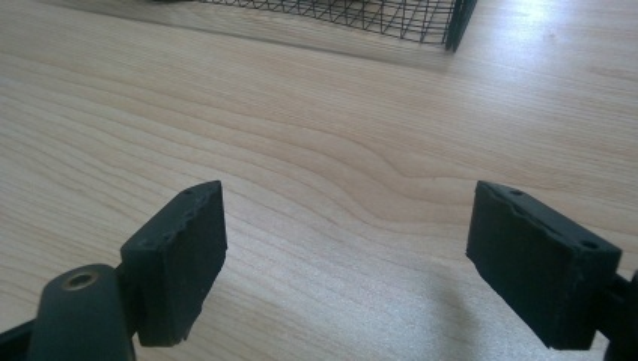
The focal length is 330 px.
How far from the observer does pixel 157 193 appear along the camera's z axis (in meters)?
0.16

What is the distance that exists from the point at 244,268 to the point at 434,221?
7.8cm

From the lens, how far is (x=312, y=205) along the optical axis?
14.3 cm

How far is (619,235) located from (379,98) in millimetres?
118

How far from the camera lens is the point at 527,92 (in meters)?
0.17

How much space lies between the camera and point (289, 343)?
0.364 feet

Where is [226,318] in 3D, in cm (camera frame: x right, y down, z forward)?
(-3.3, 5.0, 11.8)

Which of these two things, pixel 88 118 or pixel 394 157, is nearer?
pixel 394 157

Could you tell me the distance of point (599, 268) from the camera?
0.201ft

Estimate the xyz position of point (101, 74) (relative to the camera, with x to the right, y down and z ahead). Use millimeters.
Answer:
(-151, -73, 225)

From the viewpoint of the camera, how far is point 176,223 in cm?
7.1

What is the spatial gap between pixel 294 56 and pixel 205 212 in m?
0.16

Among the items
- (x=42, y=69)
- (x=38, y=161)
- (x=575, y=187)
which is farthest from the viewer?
(x=42, y=69)

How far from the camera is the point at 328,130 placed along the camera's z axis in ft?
0.56

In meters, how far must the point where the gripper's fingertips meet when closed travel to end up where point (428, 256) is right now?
0.04

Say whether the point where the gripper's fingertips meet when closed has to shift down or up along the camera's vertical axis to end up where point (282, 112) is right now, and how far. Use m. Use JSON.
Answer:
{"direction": "up", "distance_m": 0.044}

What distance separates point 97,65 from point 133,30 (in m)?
0.05

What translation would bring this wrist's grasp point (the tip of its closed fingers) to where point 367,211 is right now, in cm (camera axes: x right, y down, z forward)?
(1.2, 0.7, 2.6)

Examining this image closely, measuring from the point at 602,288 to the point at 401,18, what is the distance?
0.698 ft

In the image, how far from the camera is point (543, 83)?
17.5cm

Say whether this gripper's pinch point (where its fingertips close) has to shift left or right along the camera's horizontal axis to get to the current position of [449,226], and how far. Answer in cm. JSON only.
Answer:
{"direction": "right", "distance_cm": 4.3}

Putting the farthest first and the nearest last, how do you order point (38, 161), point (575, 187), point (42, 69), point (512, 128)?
point (42, 69), point (38, 161), point (512, 128), point (575, 187)

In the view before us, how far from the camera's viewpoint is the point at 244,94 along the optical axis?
0.20 m

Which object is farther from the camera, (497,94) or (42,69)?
(42,69)

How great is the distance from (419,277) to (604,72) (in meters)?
0.16

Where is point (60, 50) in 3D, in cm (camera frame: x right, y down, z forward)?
(-20.0, -10.1, 25.3)

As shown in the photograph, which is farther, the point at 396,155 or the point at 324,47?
the point at 324,47
